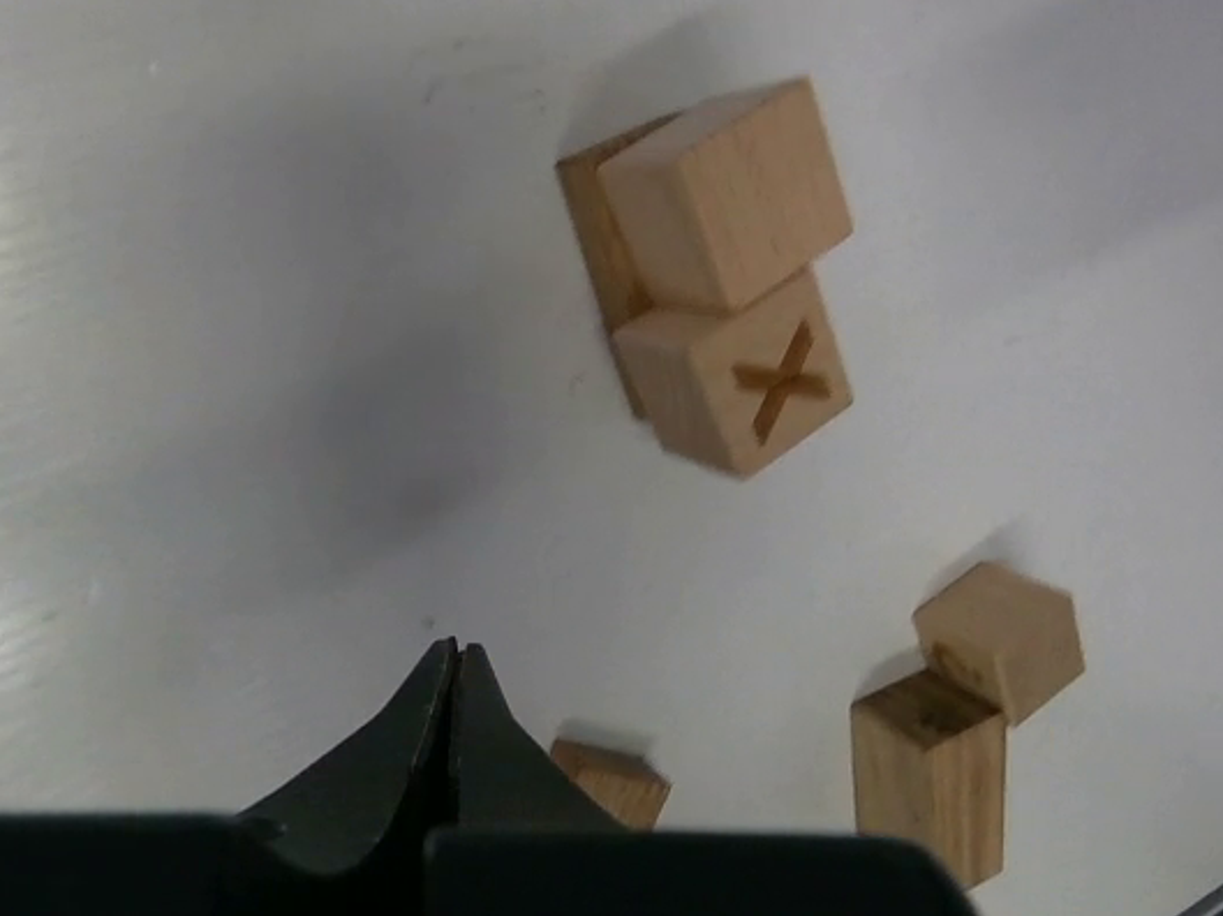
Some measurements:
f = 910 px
If this camera image were flipped horizontally twice, which side of the small cube seen at <999, 632> would the block seen at <729, 200> be on: right or left? left
To shift a zoomed-in viewing window from the block seen at <729, 200> over to the small cube seen at <999, 632>, would the window move left or right? right
